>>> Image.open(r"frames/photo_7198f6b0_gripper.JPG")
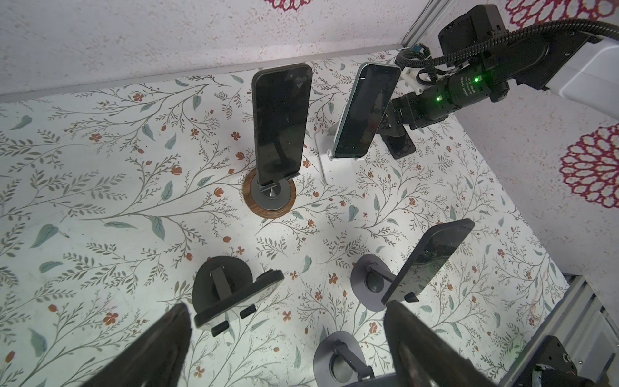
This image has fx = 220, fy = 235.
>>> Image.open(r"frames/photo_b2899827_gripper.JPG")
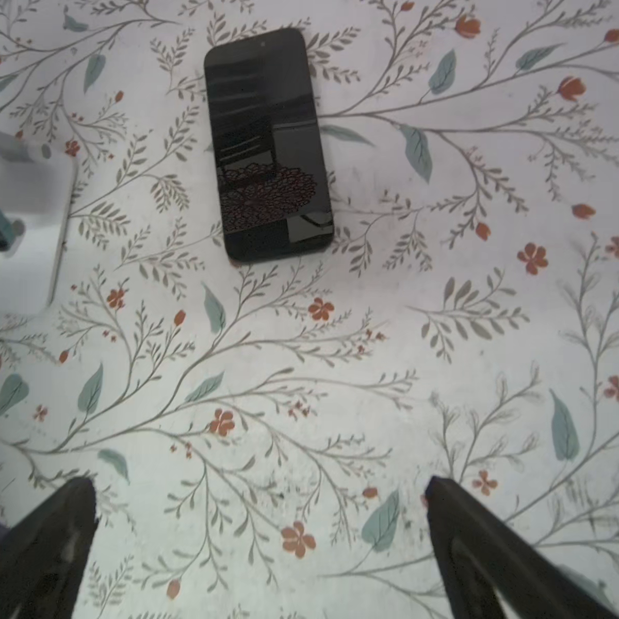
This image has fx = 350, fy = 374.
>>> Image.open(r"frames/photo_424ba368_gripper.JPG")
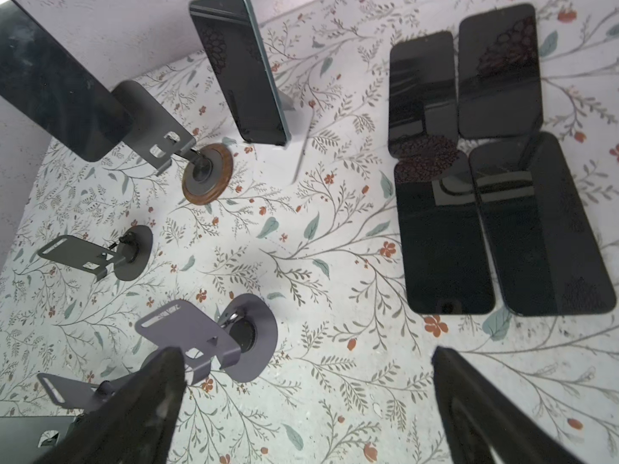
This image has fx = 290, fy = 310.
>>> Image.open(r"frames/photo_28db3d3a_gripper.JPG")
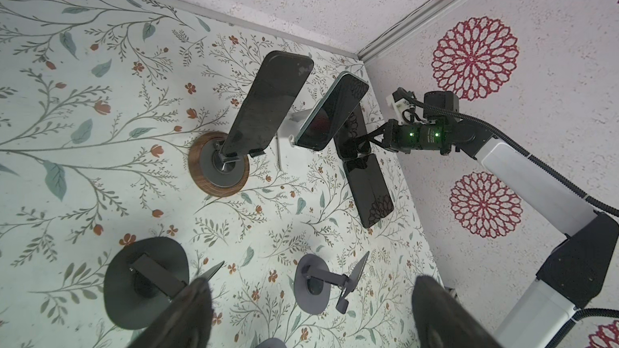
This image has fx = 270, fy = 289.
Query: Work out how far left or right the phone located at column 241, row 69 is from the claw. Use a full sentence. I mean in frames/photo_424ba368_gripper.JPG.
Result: Measured left/right from the fingertips, the phone located at column 241, row 69 sits 6.6 cm left.
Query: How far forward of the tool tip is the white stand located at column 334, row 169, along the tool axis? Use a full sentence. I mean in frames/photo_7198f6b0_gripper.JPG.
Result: Measured along the approach axis, the fingertips are short of the white stand located at column 334, row 169 by 33.9 cm.
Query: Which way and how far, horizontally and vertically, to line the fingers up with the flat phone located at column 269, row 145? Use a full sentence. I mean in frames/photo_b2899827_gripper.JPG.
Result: The planar move that aligns the end effector with the flat phone located at column 269, row 145 is 0.7 cm right and 7.0 cm up.
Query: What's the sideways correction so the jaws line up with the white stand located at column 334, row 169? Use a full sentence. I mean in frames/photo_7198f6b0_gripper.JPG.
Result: Compared with the fingertips, the white stand located at column 334, row 169 sits off to the side by 9.1 cm right.
